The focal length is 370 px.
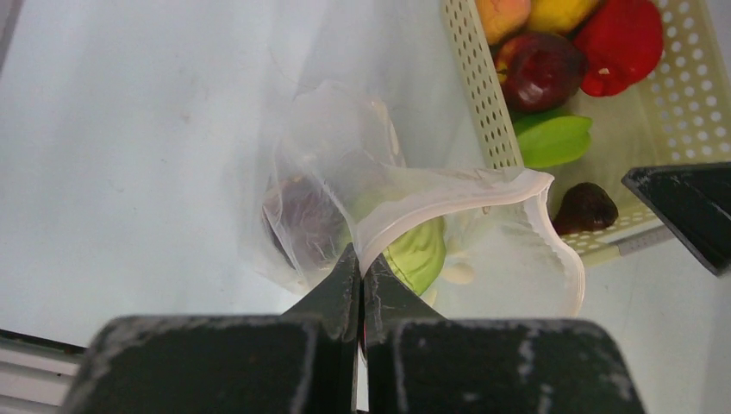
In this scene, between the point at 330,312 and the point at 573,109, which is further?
the point at 573,109

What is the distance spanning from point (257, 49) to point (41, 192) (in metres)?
0.244

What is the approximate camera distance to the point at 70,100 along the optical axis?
348mm

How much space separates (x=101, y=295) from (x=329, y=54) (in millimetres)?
321

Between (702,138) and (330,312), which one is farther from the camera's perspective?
(702,138)

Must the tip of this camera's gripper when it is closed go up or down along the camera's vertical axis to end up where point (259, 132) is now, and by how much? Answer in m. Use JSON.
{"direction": "up", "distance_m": 0.093}

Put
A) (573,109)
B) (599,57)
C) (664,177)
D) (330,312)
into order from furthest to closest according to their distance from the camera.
(573,109)
(599,57)
(664,177)
(330,312)

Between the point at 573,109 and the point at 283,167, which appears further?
the point at 573,109

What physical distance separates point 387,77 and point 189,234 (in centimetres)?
25.1

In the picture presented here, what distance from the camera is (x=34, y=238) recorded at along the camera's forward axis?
1.126ft

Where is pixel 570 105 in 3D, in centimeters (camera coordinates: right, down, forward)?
(21.8, -11.0, 39.7)

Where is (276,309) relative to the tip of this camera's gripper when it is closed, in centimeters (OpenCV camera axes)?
(-8.9, 8.1, 21.6)

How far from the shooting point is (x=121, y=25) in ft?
1.162

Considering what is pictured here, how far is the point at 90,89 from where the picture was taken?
0.350 metres

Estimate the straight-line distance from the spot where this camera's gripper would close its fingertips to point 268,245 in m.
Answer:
0.237

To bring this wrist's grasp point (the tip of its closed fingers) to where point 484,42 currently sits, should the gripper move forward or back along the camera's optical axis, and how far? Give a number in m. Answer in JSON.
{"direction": "forward", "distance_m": 0.162}

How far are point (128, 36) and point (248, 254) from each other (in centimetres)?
24.0

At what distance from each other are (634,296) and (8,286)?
0.630 metres

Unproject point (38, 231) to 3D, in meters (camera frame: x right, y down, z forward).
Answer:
(-0.309, 0.022, 0.344)

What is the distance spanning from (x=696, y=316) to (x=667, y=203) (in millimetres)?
291

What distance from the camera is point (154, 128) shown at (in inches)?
14.00

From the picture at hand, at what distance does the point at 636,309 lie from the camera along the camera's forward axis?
0.404 metres

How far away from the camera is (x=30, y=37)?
1.136 feet

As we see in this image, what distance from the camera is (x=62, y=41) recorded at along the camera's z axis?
13.72 inches

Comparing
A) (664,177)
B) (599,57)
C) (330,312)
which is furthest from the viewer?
(599,57)

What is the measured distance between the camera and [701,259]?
7.99 inches

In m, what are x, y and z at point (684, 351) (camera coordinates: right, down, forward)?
(0.353, 0.160, 0.409)
